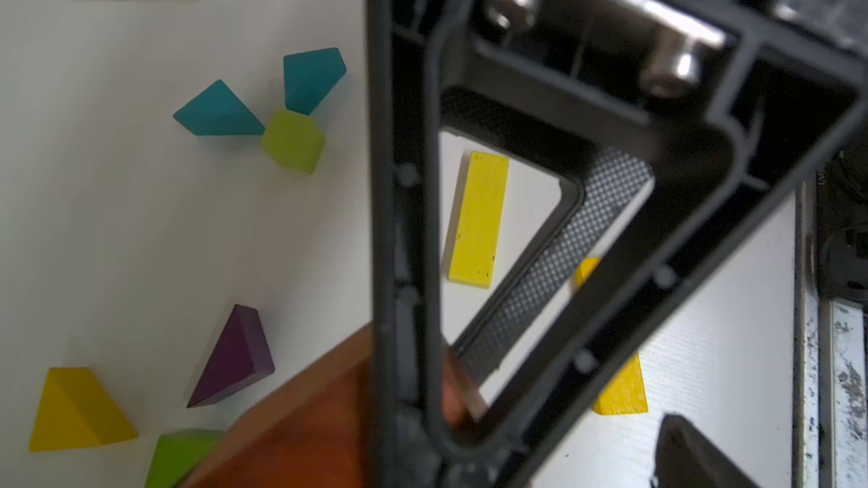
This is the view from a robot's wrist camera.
To center the gripper on the yellow bar located at (618, 404), go left or right?
For the yellow bar located at (618, 404), it's right.

From the jaws, how far left or right is the green cube located at (291, 139)? Roughly is fine.
I'd say 12 centimeters to the left.

The green cube located at (291, 139): still ahead of the fingertips after they advance 40 centimeters in the direction they face? Yes or no?
No

